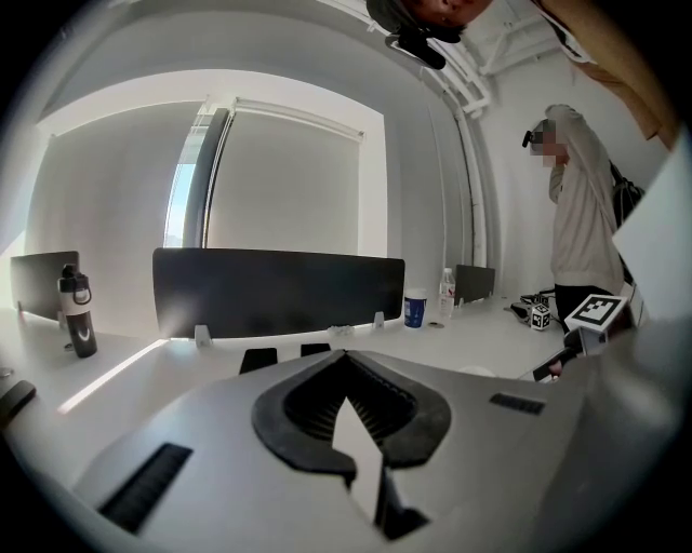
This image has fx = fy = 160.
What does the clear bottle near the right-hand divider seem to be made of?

Clear plastic

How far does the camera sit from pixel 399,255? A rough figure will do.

69 cm.

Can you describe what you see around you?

I'm looking across a white desk with dark divider screens in front of large windows with their blinds mostly down. There are some drink containers on the desk and a cube with black-and-white marker patterns to the right. A person in a light top stands on the right, and part of another person is visible at the top edge.

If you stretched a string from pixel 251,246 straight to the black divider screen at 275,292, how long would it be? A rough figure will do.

30 cm.

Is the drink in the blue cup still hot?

I can't tell the temperature of a drink just by looking at the cup.

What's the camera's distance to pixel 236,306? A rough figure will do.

36 cm.

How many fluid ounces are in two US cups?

16 fluid ounces

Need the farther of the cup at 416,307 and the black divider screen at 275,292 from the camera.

The cup.

